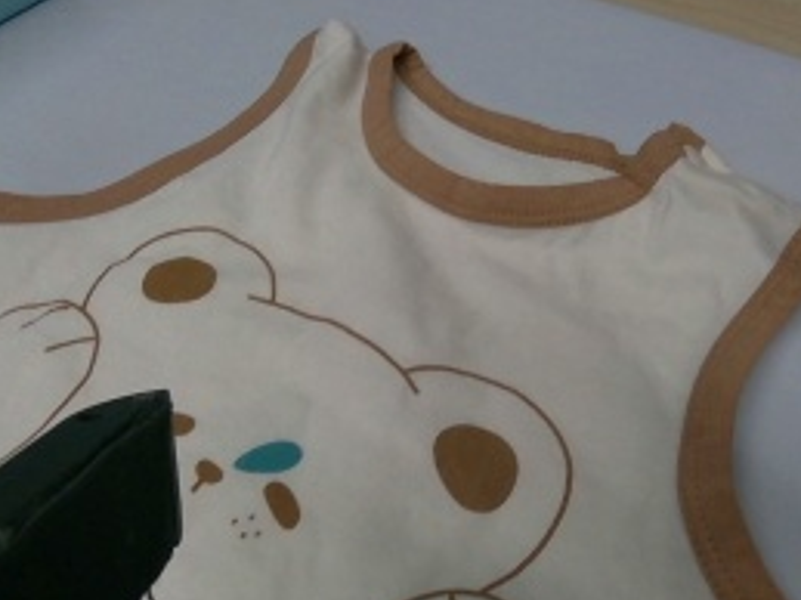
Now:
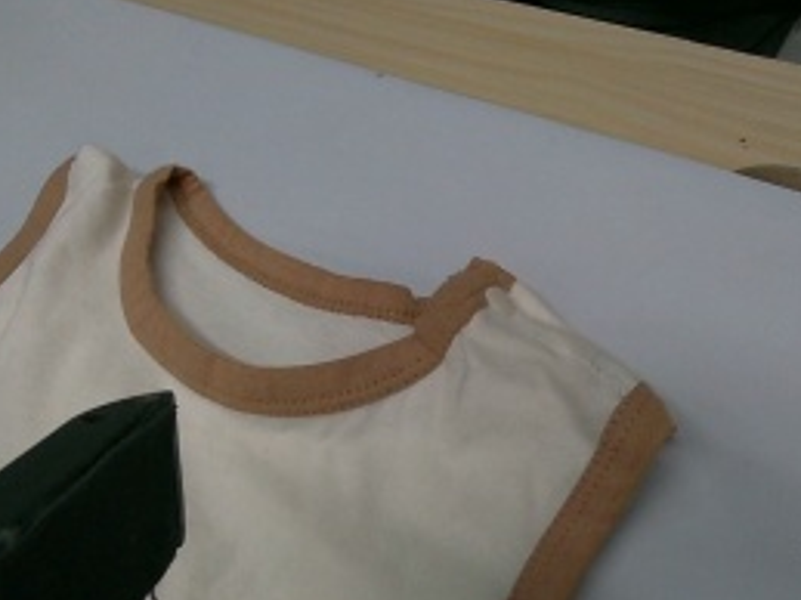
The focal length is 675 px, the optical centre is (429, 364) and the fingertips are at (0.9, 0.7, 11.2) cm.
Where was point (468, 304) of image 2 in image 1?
[671, 152]
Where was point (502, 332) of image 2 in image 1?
[700, 173]
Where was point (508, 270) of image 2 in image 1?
[699, 135]
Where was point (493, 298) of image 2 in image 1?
[689, 152]
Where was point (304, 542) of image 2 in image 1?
[536, 313]
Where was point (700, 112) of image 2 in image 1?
out of view
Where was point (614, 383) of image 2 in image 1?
[796, 213]
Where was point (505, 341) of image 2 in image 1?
[703, 179]
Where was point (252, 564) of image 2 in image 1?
[495, 324]
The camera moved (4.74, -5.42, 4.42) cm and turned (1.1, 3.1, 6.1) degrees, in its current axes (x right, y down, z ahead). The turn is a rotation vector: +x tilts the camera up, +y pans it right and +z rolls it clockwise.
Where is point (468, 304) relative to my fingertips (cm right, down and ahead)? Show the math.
Same point in image 1: (671, 152)
Lens distortion: small
Without the rotation = (671, 152) rotated by (-1.1, -3.1, -6.1) degrees = (607, 148)
Parallax in y = 148 - 304 = -156 px
Pixels from centre = 148 - 364 = -216 px
Depth = (focal length * move down - pixels from centre * move ahead) / parallax = (675 * (-5.42) - (-216) * 4.42) / (-156) = (-3658.5 - (-954.72)) / (-156) = -2703.78 / (-156) = 17.3 cm
Right of the camera = (x - centre x) * depth / focal length = (468 - 429) * 17.3 / 675 = 1.0 cm
Down from the camera = (y - centre y) * depth / focal length = (304 - 364) * 17.3 / 675 = -1.5 cm
From the fingertips = (right, down, depth) - fingertips = (1.0, -1.5, 17.3) - (0.9, 0.7, 11.2) = (0.1, -2.2, 6.1) cm
Between the fingers? no
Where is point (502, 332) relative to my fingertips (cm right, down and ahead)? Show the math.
Same point in image 1: (700, 173)
Lens distortion: small
Without the rotation = (700, 173) rotated by (-1.1, -3.1, -6.1) degrees = (637, 165)
Parallax in y = 165 - 332 = -167 px
Pixels from centre = 165 - 364 = -199 px
Depth = (focal length * move down - pixels from centre * move ahead) / parallax = (675 * (-5.42) - (-199) * 4.42) / (-167) = (-3658.5 - (-879.58)) / (-167) = -2778.92 / (-167) = 16.6 cm
Right of the camera = (x - centre x) * depth / focal length = (502 - 429) * 16.6 / 675 = 1.8 cm
Down from the camera = (y - centre y) * depth / focal length = (332 - 364) * 16.6 / 675 = -0.8 cm
From the fingertips = (right, down, depth) - fingertips = (1.8, -0.8, 16.6) - (0.9, 0.7, 11.2) = (0.9, -1.5, 5.4) cm
Between the fingers? no
